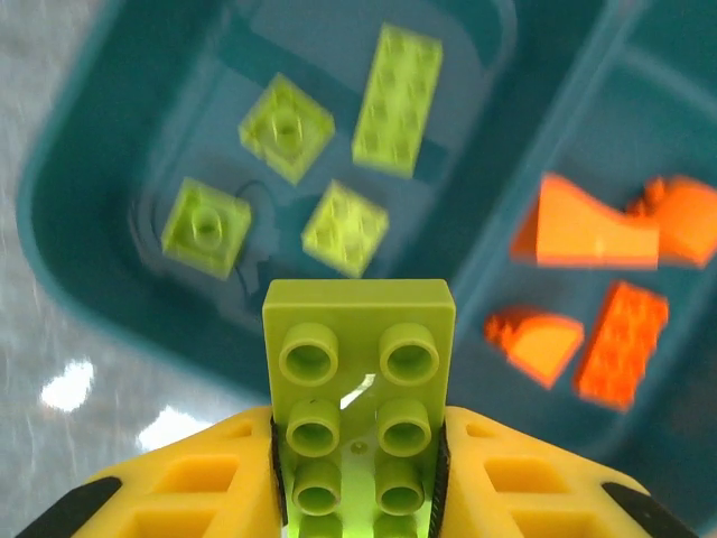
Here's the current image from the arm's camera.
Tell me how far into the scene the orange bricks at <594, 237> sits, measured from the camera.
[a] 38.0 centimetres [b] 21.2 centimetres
[b] 21.2 centimetres
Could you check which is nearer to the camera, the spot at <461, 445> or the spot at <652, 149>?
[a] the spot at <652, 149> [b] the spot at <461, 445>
[b] the spot at <461, 445>
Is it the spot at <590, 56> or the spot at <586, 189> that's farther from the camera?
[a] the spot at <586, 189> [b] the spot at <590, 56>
[a] the spot at <586, 189>
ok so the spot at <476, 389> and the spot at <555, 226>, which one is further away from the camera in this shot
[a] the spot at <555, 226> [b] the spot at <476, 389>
[b] the spot at <476, 389>
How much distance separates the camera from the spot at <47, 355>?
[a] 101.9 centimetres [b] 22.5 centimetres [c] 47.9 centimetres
[b] 22.5 centimetres
